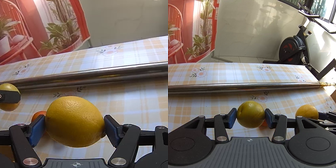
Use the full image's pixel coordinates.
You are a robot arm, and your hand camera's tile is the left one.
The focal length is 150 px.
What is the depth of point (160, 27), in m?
1.129
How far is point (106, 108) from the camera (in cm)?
23.4
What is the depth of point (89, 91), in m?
0.280
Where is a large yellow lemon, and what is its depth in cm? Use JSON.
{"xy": [75, 121], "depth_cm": 11.8}
